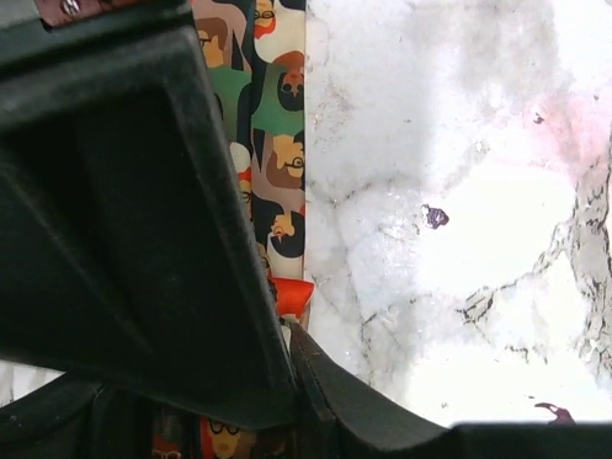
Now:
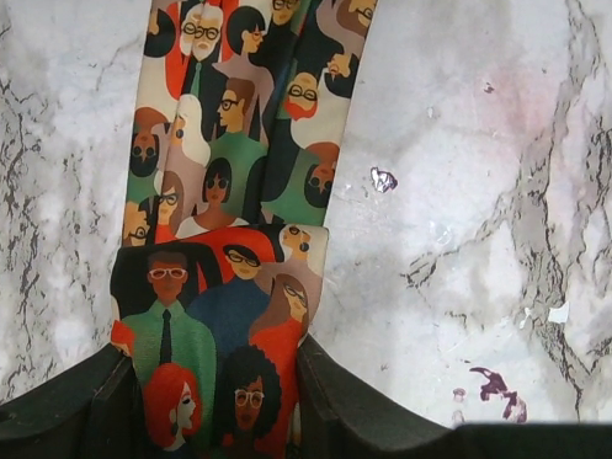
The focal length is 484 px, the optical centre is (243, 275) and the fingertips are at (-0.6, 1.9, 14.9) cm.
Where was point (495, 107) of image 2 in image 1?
[546, 137]
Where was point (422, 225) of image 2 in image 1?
[477, 260]
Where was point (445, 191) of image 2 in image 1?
[498, 224]
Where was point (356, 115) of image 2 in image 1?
[403, 153]
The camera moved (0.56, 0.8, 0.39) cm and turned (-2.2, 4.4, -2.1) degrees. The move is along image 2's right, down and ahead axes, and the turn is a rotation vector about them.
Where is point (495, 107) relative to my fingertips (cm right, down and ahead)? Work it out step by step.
Same point in image 1: (546, 137)
Lens distortion: small
Corrected for the turn = (546, 137) rotated by (2.2, -4.4, 2.1) degrees = (504, 133)
Shift in y = 133 - 107 = 26 px
Pixels from centre = 133 - 275 = -142 px
Depth = (focal length × move down - pixels from centre × move ahead) / shift = (484 × 0.8 - (-142) × 0.39) / 26 = (387.2 - (-55.38)) / 26 = 442.58 / 26 = 17.0 cm
Right of the camera ≈ 9.0 cm
Down from the camera ≈ -6.0 cm
From the fingertips = (right, down, depth) - fingertips = (9.0, -6.0, 17.0) - (-0.6, 1.9, 14.9) = (9.6, -7.9, 2.1) cm
Between the fingers? no
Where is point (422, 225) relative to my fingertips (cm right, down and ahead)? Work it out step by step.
Same point in image 1: (477, 260)
Lens distortion: small
Corrected for the turn = (477, 260) rotated by (2.2, -4.4, 2.1) degrees = (434, 250)
Shift in y = 250 - 225 = 25 px
Pixels from centre = 250 - 275 = -25 px
Depth = (focal length × move down - pixels from centre × move ahead) / shift = (484 × 0.8 - (-25) × 0.39) / 25 = (387.2 - (-9.75)) / 25 = 396.95 / 25 = 15.9 cm
Right of the camera = (x - centre x) × depth / focal length = (422 - 243) × 15.9 / 484 = 5.9 cm
Down from the camera = (y - centre y) × depth / focal length = (225 - 275) × 15.9 / 484 = -1.6 cm
From the fingertips = (right, down, depth) - fingertips = (5.9, -1.6, 15.9) - (-0.6, 1.9, 14.9) = (6.5, -3.5, 1.0) cm
Between the fingers? no
